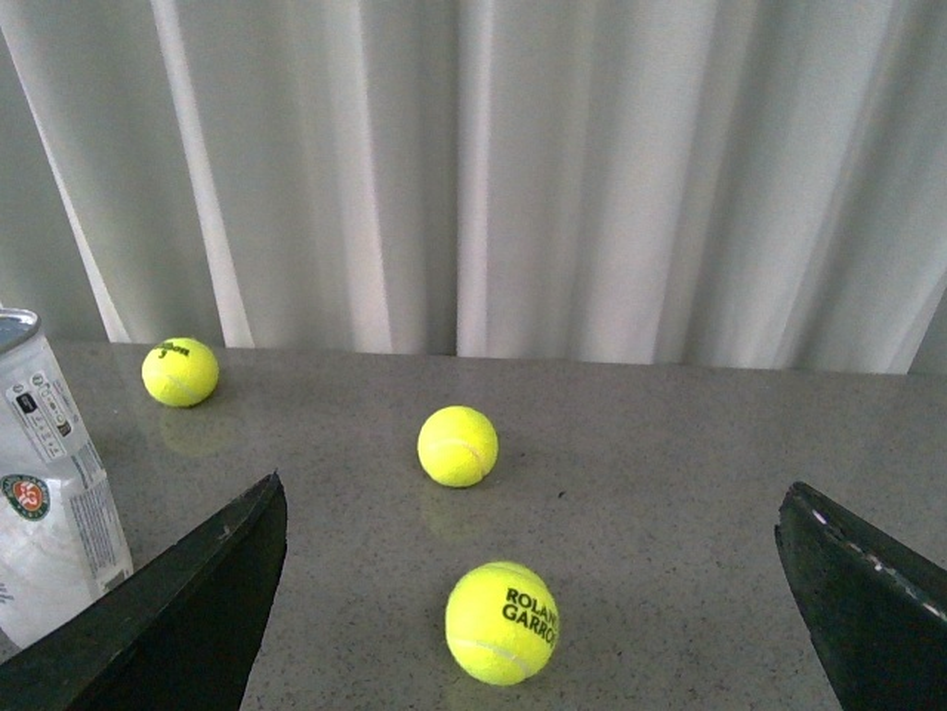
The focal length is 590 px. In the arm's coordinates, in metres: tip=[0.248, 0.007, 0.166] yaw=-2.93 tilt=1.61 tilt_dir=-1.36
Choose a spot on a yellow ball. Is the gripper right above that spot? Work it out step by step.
Yellow ball: pixel (500, 618)
Going straight down, the gripper lands: below the image
Error right in the image ~ 0.002 m
Error up in the image ~ 0.144 m
Image right, in the arm's axes = (cos(yaw), sin(yaw)) = (cos(-2.93), sin(-2.93)) = (-0.978, -0.210)
Image up, in the arm's axes = (-sin(yaw), cos(yaw)) = (0.210, -0.978)
Move = error right * image right + error up * image up = 0.002 * (-0.978, -0.210) + 0.144 * (0.210, -0.978) = (0.028, -0.141) m
Goal = tip + move = (0.248, 0.007) + (0.028, -0.141) = (0.276, -0.134) m
Length of the move = sqrt(0.028**2 + (-0.141)**2) = 0.144 m
Lined up (within 0.02 m)? 0.144 >= 0.02, so no
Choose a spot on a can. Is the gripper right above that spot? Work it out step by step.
Can: pixel (64, 548)
Going straight down, the gripper lands: below the image
Error right in the image ~ -0.235 m
Error up in the image ~ 0.155 m
Image right, in the arm's axes = (cos(yaw), sin(yaw)) = (cos(-2.93), sin(-2.93)) = (-0.978, -0.210)
Image up, in the arm's axes = (-sin(yaw), cos(yaw)) = (0.210, -0.978)
Move = error right * image right + error up * image up = -0.235 * (-0.978, -0.210) + 0.155 * (0.210, -0.978) = (0.262, -0.102) m
Goal = tip + move = (0.248, 0.007) + (0.262, -0.102) = (0.510, -0.095) m
Length of the move = sqrt(0.262**2 + (-0.102)**2) = 0.281 m
Lined up (within 0.02 m)? 0.281 >= 0.02, so no
